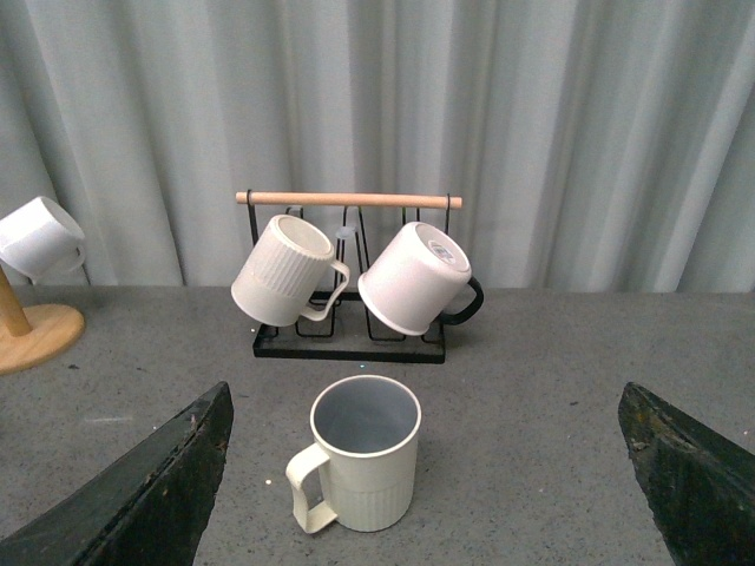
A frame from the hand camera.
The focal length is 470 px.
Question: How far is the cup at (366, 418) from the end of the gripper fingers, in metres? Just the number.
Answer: 0.322

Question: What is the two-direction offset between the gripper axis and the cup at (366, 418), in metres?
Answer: 0.019 left and 0.233 down

